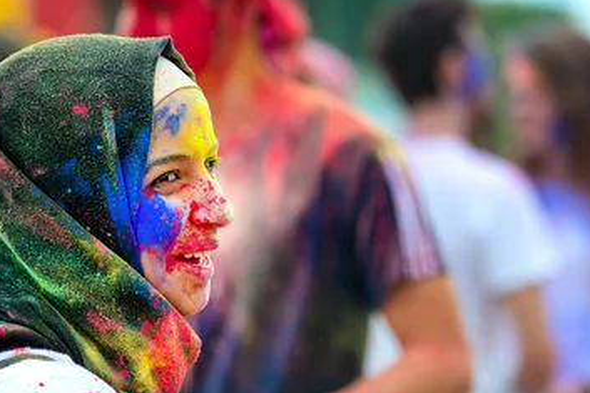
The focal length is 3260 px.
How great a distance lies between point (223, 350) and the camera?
5561 millimetres

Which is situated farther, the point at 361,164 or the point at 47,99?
the point at 361,164

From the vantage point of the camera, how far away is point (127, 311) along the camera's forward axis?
333cm

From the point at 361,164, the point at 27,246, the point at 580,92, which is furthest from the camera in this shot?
the point at 580,92

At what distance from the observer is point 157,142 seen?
3431mm

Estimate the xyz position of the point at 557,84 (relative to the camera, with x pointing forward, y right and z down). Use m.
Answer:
(9.49, 0.76, -0.33)

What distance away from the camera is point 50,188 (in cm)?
329

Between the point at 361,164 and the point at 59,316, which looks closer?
the point at 59,316

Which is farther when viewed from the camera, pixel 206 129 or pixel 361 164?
pixel 361 164

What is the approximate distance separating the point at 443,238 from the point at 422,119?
1.80 ft

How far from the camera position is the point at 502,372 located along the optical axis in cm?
812

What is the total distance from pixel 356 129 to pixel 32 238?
241 centimetres

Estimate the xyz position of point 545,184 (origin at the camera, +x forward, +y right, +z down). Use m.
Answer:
(9.86, 0.76, -0.04)

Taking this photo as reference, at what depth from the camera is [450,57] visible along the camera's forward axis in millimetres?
8341

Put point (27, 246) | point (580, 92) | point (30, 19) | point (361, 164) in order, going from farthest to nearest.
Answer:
point (30, 19), point (580, 92), point (361, 164), point (27, 246)

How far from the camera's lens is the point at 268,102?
5.79 m

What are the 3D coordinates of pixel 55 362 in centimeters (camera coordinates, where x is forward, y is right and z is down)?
(315, -23, 16)

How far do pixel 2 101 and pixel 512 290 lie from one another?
457 cm

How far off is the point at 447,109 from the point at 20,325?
503cm

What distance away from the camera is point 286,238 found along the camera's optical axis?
219 inches

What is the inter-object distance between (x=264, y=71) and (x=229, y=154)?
0.79 ft

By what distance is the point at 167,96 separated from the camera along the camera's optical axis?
136 inches

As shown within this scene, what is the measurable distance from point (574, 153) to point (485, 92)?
1.37 feet
